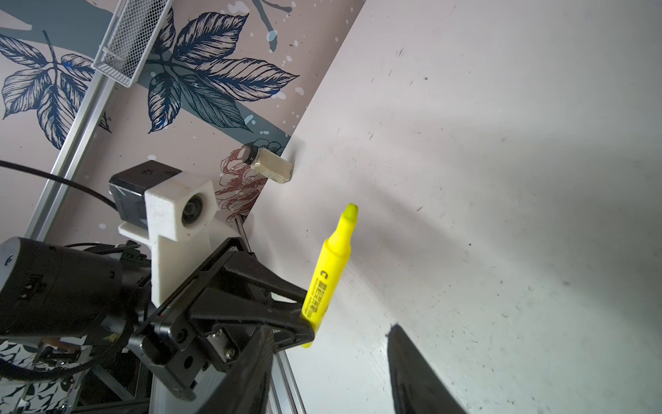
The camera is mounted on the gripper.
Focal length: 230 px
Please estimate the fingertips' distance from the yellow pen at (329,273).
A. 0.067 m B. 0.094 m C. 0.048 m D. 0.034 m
D.
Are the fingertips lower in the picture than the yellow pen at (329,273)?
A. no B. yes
B.
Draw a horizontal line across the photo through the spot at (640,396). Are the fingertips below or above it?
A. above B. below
A.
